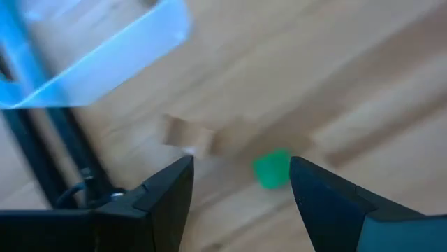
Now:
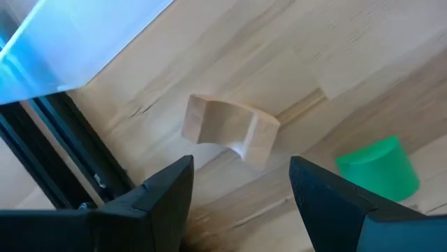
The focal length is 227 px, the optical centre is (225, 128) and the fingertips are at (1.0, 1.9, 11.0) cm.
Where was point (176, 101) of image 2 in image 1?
[150, 120]
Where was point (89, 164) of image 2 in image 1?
[82, 161]
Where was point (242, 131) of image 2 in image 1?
[194, 139]
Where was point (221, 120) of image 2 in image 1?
[179, 130]
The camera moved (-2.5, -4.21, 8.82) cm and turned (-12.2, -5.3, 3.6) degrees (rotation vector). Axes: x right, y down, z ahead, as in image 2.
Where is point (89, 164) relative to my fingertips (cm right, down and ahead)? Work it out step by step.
In image 1: (82, 161)
Lens distortion: small
With the camera's turn undone = (82, 161) rotated by (12.2, 5.3, -3.6) degrees = (112, 120)
Parallax in y = 120 - 164 = -44 px
Pixels from centre = 120 - 128 = -8 px
Depth = (focal length * move down - pixels from centre * move ahead) / parallax = (227 * (-4.21) - (-8) * 8.82) / (-44) = (-955.67 - (-70.56)) / (-44) = -885.11 / (-44) = 20.1 cm
Right of the camera = (x - centre x) * depth / focal length = (89 - 225) * 20.1 / 227 = -12.0 cm
Down from the camera = (y - centre y) * depth / focal length = (164 - 128) * 20.1 / 227 = 3.2 cm
From the fingertips = (right, down, depth) - fingertips = (-12.0, 3.2, 20.1) - (1.0, 1.9, 11.0) = (-13.0, 1.3, 9.1) cm
Between the fingers? no
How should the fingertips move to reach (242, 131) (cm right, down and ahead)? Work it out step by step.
In image 1: (194, 139)
Lens distortion: small
With the camera's turn undone = (194, 139) rotated by (12.2, 5.3, -3.6) degrees = (214, 92)
Parallax in y = 92 - 131 = -39 px
Pixels from centre = 92 - 128 = -36 px
Depth = (focal length * move down - pixels from centre * move ahead) / parallax = (227 * (-4.21) - (-36) * 8.82) / (-39) = (-955.67 - (-317.52)) / (-39) = -638.15 / (-39) = 16.4 cm
Right of the camera = (x - centre x) * depth / focal length = (242 - 225) * 16.4 / 227 = 1.2 cm
Down from the camera = (y - centre y) * depth / focal length = (131 - 128) * 16.4 / 227 = 0.2 cm
From the fingertips = (right, down, depth) - fingertips = (1.2, 0.2, 16.4) - (1.0, 1.9, 11.0) = (0.2, -1.7, 5.4) cm
Between the fingers? no
